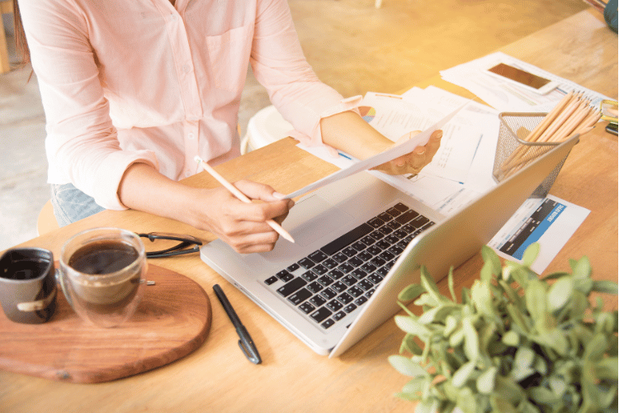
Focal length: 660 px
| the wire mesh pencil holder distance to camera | 77 cm |
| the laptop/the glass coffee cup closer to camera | the glass coffee cup |
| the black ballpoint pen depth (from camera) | 57 cm |
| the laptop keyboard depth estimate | 63 cm |
